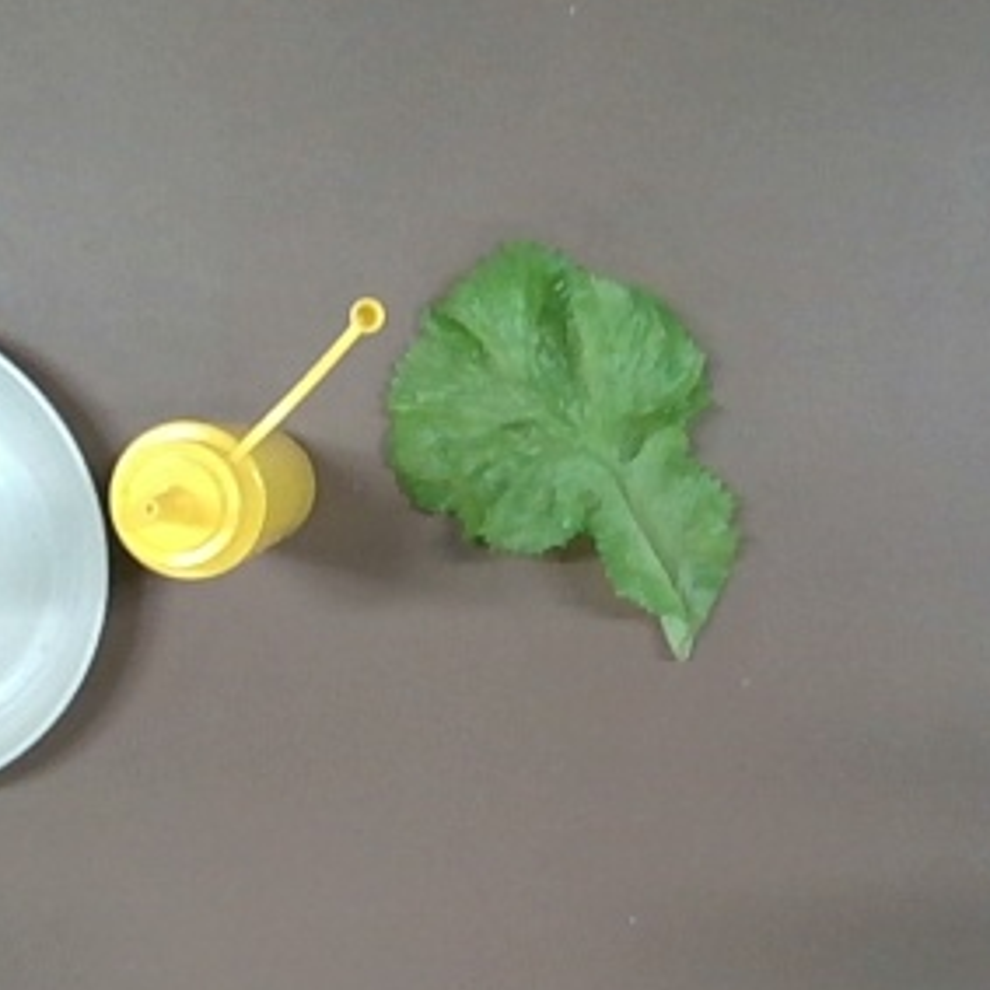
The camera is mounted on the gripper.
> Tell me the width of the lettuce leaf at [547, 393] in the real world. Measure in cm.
14.1 cm
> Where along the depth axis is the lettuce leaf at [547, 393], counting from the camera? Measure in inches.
20.5 in
